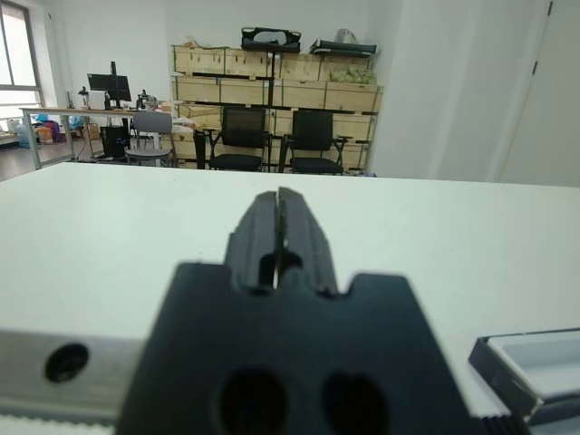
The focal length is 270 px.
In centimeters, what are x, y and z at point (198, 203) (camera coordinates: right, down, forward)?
(-13.1, -2.7, 44.8)

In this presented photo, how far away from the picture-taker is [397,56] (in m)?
2.610

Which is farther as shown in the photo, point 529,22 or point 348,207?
point 529,22

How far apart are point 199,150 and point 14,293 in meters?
2.597

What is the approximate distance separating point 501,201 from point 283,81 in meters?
2.835

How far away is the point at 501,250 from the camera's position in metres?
0.349

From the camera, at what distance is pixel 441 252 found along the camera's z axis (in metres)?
0.333

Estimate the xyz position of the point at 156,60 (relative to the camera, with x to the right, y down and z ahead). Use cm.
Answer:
(-157.4, -208.1, 347.8)

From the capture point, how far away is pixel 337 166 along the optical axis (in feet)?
9.056

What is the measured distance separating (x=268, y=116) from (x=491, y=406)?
10.246ft

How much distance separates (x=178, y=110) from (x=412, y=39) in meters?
2.479

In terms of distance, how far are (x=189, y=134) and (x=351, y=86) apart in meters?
1.814

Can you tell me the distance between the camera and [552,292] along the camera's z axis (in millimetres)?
263

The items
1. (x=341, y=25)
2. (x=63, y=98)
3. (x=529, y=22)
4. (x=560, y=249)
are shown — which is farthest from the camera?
(x=63, y=98)

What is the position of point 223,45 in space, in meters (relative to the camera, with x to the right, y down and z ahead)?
(-0.628, -2.046, 3.140)

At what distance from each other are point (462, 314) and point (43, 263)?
396 millimetres

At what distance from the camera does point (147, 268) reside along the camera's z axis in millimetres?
266

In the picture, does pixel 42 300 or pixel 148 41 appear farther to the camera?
pixel 148 41

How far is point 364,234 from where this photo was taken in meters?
0.370

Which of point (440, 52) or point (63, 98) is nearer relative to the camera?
point (440, 52)

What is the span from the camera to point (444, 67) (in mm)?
2535

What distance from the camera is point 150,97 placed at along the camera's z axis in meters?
3.413

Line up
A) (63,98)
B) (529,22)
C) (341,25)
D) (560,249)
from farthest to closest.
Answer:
(63,98) > (341,25) > (529,22) > (560,249)
